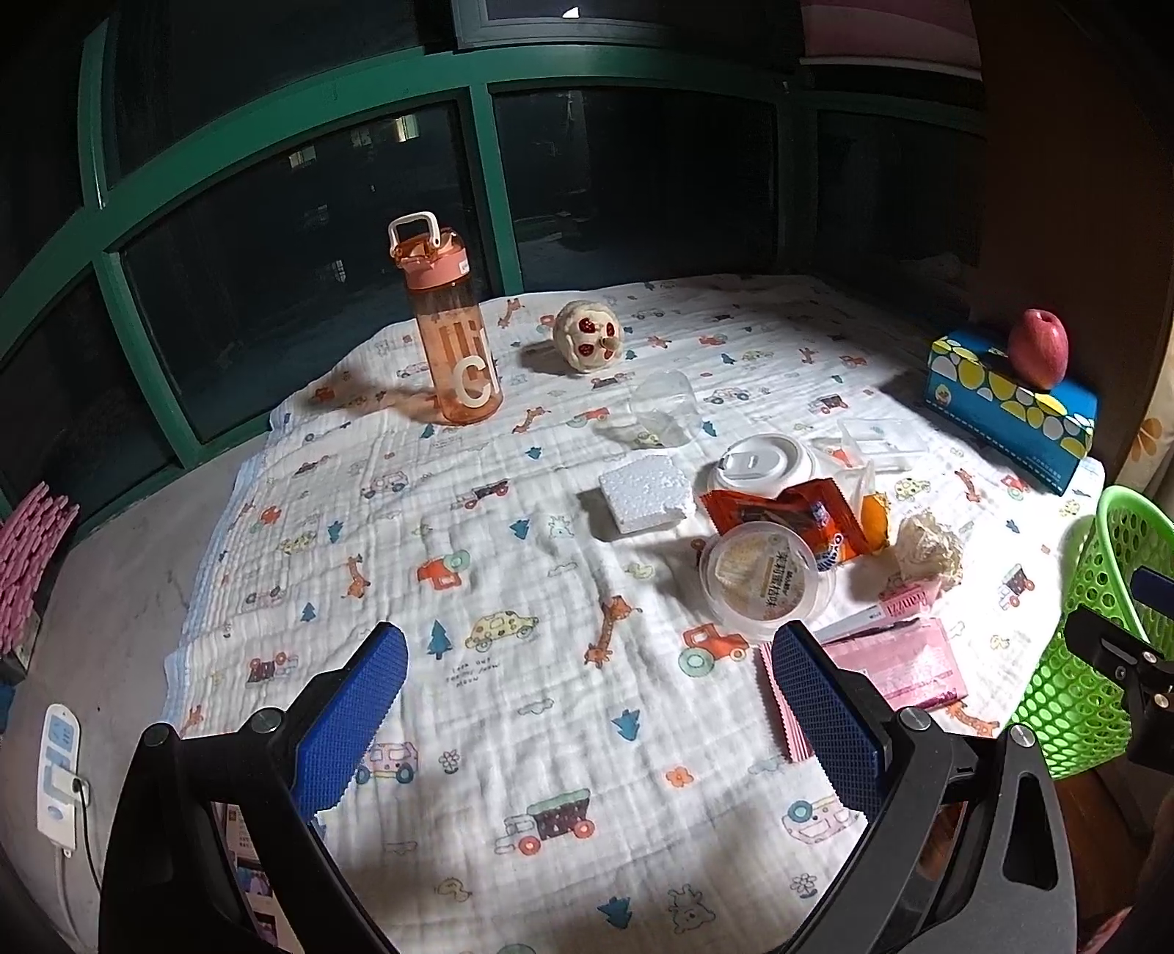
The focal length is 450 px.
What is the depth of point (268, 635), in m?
0.30
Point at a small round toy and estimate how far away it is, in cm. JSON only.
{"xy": [587, 337], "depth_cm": 50.7}
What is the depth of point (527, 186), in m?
0.57
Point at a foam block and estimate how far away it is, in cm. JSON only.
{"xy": [647, 491], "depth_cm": 34.1}
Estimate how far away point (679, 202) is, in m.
0.67
